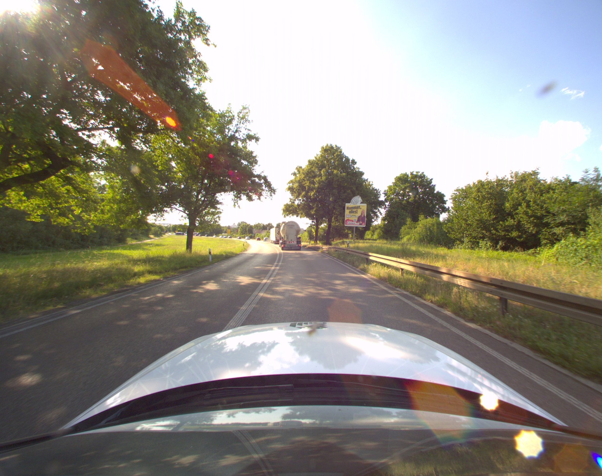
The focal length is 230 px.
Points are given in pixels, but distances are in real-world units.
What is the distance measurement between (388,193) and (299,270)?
155 feet

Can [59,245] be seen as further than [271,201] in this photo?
Yes

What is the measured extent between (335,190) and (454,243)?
14.0 metres

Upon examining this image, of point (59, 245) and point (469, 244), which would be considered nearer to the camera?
point (469, 244)

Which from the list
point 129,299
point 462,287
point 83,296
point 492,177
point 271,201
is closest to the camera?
point 462,287

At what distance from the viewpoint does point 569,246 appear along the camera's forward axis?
380 inches

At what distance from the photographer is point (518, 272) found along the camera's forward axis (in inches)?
224

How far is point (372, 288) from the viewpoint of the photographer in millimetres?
6812

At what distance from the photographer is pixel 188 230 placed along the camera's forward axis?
73.6ft

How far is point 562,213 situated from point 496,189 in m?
6.82

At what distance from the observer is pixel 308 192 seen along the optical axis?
3076 centimetres

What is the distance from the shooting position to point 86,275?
9.02 metres

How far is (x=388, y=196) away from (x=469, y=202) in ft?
120

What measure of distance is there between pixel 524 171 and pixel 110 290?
88.0 feet

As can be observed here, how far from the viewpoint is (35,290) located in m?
6.78

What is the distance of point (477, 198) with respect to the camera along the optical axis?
58.7 feet

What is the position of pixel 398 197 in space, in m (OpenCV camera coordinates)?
(21.28, -8.81, 51.31)

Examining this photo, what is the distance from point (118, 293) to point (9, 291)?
9.31ft

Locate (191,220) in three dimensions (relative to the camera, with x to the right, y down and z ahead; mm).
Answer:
(-11140, -1566, 22132)

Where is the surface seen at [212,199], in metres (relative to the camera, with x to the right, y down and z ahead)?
(-9.34, -3.74, 22.78)

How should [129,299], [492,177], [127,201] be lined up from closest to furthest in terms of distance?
[129,299], [127,201], [492,177]

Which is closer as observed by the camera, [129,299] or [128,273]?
[129,299]

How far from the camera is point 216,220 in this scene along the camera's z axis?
24.5 meters
